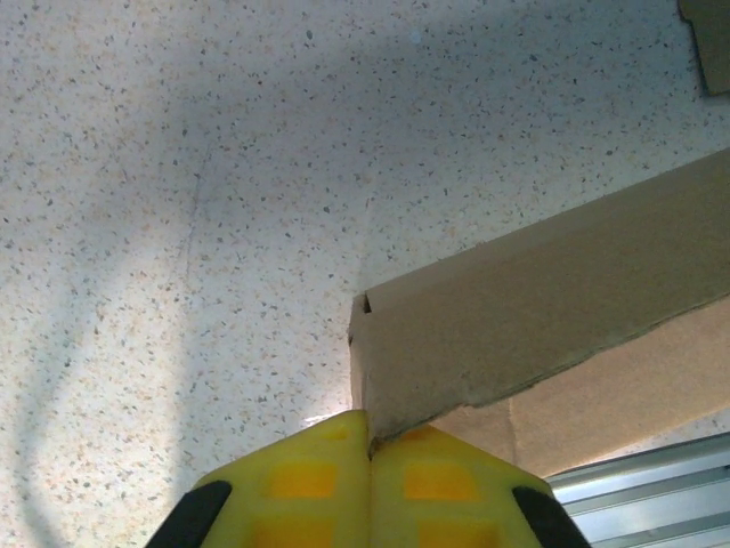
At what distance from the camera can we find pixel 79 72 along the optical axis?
263mm

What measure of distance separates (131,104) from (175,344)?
0.15m

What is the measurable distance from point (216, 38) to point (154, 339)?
0.608 ft

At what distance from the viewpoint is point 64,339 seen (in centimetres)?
26.9

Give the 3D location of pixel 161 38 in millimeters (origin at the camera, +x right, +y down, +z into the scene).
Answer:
(-122, -140, 263)

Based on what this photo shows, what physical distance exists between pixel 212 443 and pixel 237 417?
23 mm

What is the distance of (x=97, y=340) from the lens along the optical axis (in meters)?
0.27

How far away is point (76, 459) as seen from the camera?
0.893 feet

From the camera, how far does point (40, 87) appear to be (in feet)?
0.86

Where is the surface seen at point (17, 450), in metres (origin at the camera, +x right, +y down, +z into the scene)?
(-0.214, 0.109, 0.271)

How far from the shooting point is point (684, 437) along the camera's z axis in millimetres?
277

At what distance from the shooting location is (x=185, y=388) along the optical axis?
0.27 meters

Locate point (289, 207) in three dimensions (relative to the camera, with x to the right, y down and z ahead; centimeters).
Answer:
(-4.6, -4.0, 26.8)

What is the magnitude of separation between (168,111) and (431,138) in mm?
159

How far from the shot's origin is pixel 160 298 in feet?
0.88

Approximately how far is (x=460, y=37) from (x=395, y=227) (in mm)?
121

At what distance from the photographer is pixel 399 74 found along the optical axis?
0.27 m

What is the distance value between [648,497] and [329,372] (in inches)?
8.53
